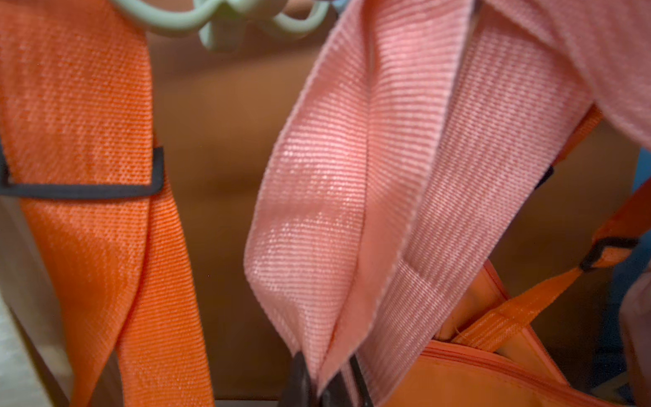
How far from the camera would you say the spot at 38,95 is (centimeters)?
7.6 centimeters

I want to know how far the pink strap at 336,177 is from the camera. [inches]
3.2 inches

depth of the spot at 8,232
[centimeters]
8.0 centimeters

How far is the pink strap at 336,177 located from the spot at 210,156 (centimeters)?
28.8 centimeters

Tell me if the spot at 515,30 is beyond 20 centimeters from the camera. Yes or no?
no

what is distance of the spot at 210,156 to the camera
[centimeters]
33.0 centimeters

